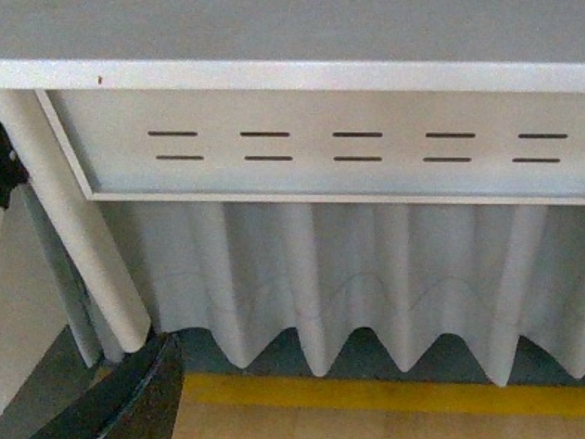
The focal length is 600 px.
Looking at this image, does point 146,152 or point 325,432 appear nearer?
point 146,152

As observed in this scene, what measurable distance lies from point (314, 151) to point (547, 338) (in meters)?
0.475

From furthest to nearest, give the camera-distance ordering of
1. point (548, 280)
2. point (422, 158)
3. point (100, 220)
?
point (548, 280) → point (100, 220) → point (422, 158)

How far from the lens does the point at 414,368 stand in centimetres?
80.0

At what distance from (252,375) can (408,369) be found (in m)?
0.211

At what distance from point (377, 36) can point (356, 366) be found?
0.533m

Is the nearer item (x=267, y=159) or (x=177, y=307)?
(x=267, y=159)

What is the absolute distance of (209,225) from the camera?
28.46 inches

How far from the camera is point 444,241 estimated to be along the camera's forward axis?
29.03 inches

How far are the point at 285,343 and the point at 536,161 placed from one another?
456 millimetres

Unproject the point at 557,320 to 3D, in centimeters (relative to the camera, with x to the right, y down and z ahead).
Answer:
(36.5, 14.0, 78.4)

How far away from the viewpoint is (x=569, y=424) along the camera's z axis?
2.353ft

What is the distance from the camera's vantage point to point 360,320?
806 mm

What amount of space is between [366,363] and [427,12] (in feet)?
1.677

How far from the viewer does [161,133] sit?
56.8cm

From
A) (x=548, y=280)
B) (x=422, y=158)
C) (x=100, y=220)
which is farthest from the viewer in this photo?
(x=548, y=280)

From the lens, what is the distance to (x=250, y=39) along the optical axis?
0.388 m

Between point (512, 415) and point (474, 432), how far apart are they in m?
0.056

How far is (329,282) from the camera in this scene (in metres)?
0.774

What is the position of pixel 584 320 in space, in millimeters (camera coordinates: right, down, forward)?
(375, 131, 728)

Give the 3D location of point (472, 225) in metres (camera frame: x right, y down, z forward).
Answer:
(0.225, 0.007, 0.723)

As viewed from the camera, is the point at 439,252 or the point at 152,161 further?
the point at 439,252

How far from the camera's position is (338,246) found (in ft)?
2.477
